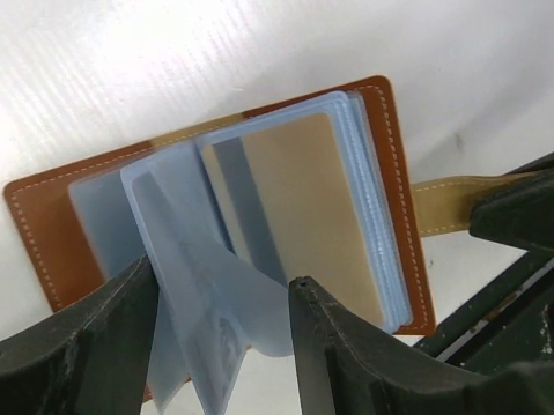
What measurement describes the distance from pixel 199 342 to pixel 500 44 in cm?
22.4

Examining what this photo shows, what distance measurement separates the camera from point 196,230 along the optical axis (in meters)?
0.161

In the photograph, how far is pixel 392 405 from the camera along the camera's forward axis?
51mm

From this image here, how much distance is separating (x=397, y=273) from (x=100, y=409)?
121 mm

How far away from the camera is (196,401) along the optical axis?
0.201m

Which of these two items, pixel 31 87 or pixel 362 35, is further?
pixel 362 35

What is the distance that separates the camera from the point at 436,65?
23.9 cm

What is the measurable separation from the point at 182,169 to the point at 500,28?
0.196m

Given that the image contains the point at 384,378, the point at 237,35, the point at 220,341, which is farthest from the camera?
the point at 237,35

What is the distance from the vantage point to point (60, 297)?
0.561ft

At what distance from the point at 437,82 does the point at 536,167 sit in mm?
101

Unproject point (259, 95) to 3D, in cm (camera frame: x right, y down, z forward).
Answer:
(-0.8, -4.9, 20.0)

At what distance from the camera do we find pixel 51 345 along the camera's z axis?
0.265 feet

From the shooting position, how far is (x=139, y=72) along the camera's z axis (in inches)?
7.00

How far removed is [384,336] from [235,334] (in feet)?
0.292

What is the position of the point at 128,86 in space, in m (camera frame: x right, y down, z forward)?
(-0.058, -0.048, 0.176)

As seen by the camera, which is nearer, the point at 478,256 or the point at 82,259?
the point at 82,259

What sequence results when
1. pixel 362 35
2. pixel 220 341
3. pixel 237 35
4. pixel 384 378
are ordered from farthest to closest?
pixel 362 35
pixel 237 35
pixel 220 341
pixel 384 378

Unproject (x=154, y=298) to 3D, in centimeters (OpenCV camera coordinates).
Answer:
(-3.9, 2.9, 13.9)

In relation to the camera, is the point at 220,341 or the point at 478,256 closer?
the point at 220,341

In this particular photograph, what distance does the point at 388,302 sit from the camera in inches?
6.91

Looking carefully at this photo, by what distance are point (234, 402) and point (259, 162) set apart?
116mm

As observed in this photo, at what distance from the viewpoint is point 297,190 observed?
0.557 feet
